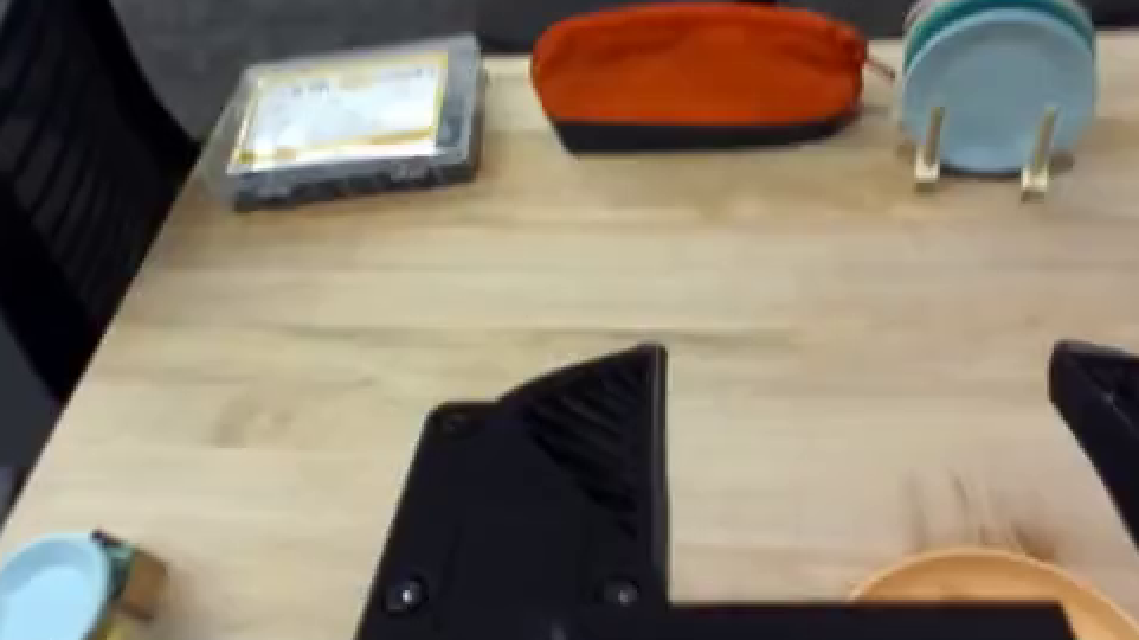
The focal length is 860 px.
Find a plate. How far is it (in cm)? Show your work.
Pixel: (1002, 65)
Edge pixels: (901, 92), (1095, 92)
Apparent size = 1095 - 901 = 194 px
True size: about 11.3 cm
Distance = focal length * true size / apparent size = 860 * 11.3 / 194 = 50.1 cm
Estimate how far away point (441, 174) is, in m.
0.64
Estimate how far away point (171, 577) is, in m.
0.51
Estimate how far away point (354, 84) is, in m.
0.68
